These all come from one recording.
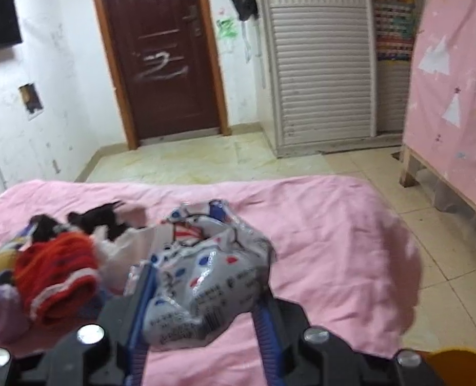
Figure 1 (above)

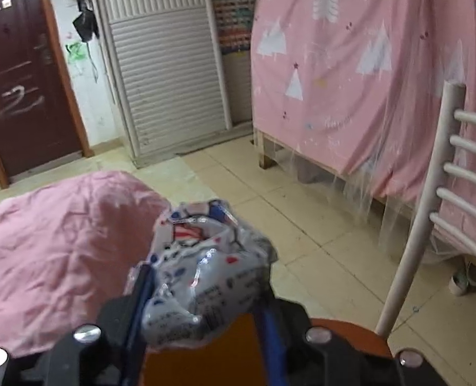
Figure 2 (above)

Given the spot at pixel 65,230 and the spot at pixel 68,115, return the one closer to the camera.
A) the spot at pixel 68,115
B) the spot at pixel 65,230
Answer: B
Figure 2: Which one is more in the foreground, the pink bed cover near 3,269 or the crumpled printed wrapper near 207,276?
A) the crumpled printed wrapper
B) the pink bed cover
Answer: A
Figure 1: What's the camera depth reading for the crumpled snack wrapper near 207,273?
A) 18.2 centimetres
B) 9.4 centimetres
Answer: B
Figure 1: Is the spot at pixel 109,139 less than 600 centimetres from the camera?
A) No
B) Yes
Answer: B
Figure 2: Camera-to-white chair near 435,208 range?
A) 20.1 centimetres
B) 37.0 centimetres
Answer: B
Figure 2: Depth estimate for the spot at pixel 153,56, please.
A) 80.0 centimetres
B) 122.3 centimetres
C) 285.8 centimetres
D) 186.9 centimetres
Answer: D
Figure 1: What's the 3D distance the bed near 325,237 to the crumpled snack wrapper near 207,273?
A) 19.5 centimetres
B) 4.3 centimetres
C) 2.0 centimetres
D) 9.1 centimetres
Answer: A
